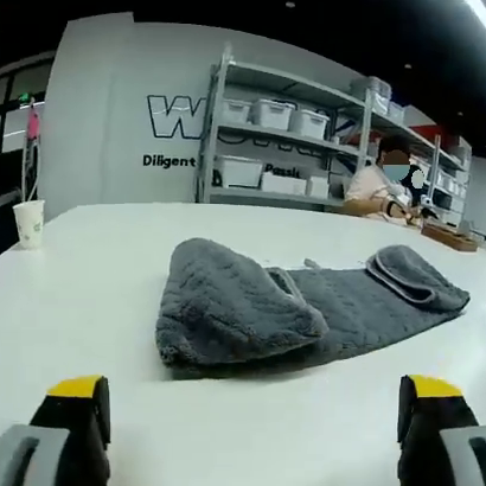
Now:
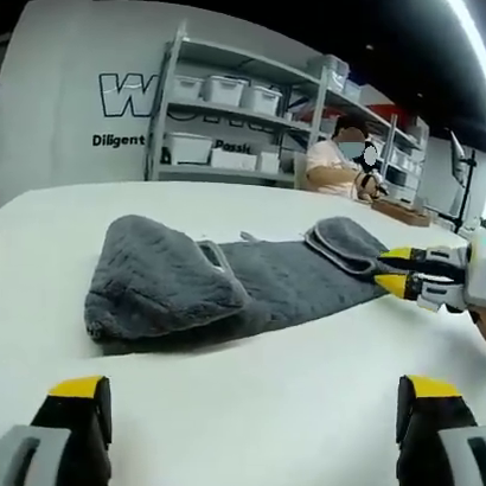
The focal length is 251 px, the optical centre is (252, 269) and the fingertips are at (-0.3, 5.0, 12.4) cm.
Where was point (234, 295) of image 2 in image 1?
[314, 325]
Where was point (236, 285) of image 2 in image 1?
[316, 314]
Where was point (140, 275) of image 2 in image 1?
[217, 301]
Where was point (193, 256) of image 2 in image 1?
[264, 283]
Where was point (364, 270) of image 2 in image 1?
[424, 299]
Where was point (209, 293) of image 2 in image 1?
[288, 322]
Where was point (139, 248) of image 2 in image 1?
[213, 273]
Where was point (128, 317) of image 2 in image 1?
[205, 342]
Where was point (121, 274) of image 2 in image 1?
[197, 299]
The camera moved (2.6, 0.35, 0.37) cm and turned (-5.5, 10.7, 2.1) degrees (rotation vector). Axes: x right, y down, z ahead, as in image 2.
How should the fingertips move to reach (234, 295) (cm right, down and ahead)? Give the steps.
Match in image 1: (314, 325)
Lens distortion: too large to triangulate
Estimated depth ≈ 18.6 cm
Right of the camera = (x - centre x) · depth / focal length = (234 - 252) · 18.6 / 251 = -1.3 cm
Down from the camera = (y - centre y) · depth / focal length = (295 - 269) · 18.6 / 251 = 1.9 cm
Offset = (right, down, depth) - fingertips = (-1.3, 1.9, 18.6) - (-0.3, 5.0, 12.4) = (-1.0, -3.1, 6.2) cm
Is that point where the fingertips would close? no
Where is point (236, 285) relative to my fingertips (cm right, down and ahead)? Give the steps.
Match in image 1: (316, 314)
Lens distortion: too large to triangulate
Estimated depth ≈ 19.2 cm
Right of the camera = (x - centre x) · depth / focal length = (236 - 252) · 19.2 / 251 = -1.2 cm
Down from the camera = (y - centre y) · depth / focal length = (285 - 269) · 19.2 / 251 = 1.2 cm
Offset = (right, down, depth) - fingertips = (-1.2, 1.2, 19.2) - (-0.3, 5.0, 12.4) = (-0.9, -3.8, 6.8) cm
Is that point where the fingertips would close? no
